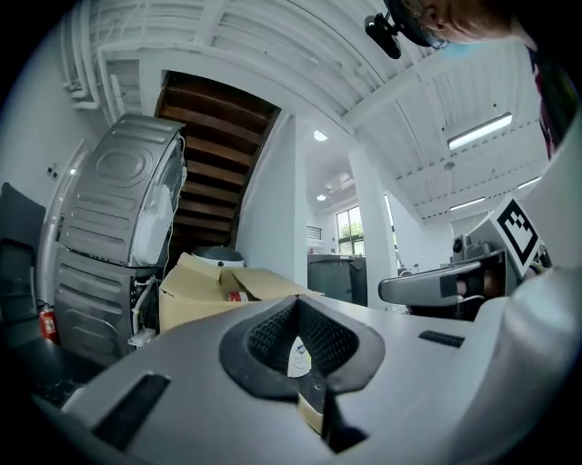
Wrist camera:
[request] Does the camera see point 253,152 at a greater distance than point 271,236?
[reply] Yes.
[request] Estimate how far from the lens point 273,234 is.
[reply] Approximately 104.3 centimeters.
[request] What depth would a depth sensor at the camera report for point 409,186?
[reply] Approximately 214.2 centimeters.
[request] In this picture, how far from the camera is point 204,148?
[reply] Approximately 118.6 centimeters.
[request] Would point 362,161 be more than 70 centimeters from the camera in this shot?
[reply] Yes.
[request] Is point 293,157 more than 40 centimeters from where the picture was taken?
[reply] Yes.
